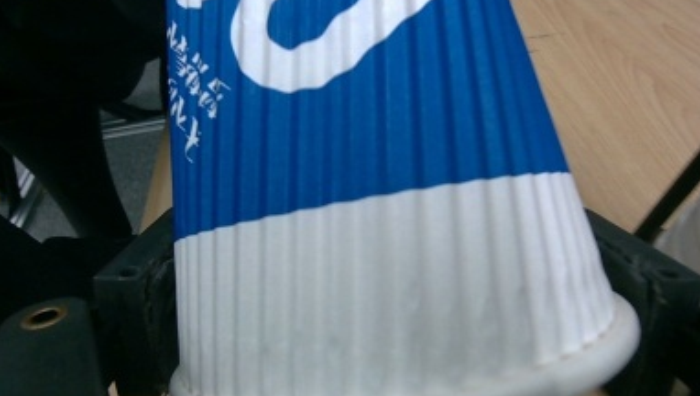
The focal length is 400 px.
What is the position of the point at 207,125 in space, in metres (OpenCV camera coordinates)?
(-0.022, -0.011, 0.060)

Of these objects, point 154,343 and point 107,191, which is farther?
point 107,191

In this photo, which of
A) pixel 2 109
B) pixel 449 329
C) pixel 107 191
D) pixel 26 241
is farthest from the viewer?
pixel 107 191

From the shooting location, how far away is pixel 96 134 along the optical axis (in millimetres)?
378

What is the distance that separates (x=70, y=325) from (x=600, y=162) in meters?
0.272

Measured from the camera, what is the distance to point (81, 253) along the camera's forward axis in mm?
298

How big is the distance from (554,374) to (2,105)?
40.7 cm

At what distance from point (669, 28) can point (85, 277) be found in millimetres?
486

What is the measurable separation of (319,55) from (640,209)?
0.768 feet

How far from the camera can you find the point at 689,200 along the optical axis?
14.1 centimetres

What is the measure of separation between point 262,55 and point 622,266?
67mm

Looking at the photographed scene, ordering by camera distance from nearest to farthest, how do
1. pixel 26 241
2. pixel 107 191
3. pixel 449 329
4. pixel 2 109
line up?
pixel 449 329 < pixel 26 241 < pixel 2 109 < pixel 107 191

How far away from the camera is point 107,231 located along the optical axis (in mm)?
444

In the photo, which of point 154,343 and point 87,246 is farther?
point 87,246

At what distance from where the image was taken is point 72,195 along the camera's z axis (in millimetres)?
405

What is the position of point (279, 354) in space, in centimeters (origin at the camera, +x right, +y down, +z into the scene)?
(-0.9, 2.1, 5.3)

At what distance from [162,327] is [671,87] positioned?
35.1 cm

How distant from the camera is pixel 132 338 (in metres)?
0.065

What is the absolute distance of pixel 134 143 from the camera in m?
1.197

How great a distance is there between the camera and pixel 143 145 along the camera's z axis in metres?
1.190

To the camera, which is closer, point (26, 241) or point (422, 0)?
point (422, 0)

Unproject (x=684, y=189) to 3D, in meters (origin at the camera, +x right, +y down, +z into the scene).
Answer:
(0.114, -0.003, 0.138)

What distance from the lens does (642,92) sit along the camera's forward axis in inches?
11.13
